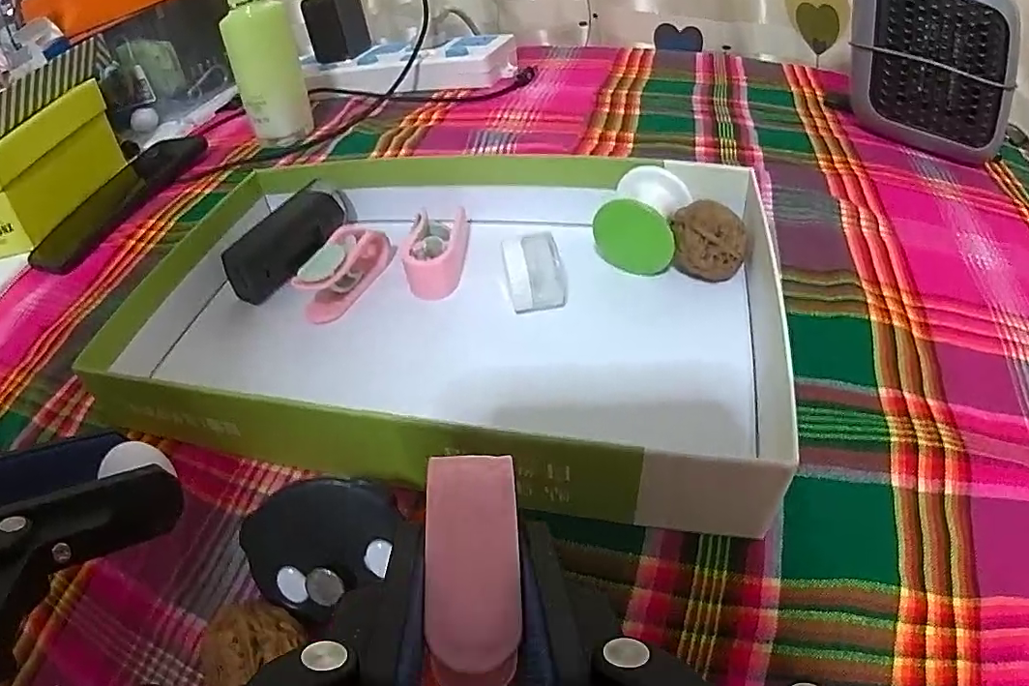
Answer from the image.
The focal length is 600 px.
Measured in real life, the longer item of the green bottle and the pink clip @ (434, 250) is the green bottle.
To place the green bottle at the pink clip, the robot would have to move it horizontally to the right in the image.
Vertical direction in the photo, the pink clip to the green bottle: up.
